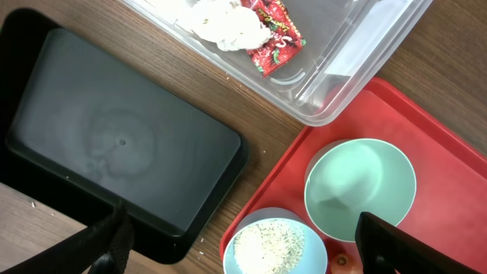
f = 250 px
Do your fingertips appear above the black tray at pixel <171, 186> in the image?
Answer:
no
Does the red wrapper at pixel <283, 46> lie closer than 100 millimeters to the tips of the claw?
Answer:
no
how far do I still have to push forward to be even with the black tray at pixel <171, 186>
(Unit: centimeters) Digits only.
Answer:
18.1
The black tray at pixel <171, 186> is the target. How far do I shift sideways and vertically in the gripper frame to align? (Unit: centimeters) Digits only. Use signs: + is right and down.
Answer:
(-9.1, 11.9)
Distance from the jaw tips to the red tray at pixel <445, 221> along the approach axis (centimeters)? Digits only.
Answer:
17.2
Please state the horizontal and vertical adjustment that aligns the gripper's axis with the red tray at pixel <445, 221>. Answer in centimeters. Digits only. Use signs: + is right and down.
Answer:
(26.7, 16.9)
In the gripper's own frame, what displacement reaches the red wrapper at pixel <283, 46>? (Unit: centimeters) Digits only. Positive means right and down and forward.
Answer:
(4.1, -4.5, 19.7)
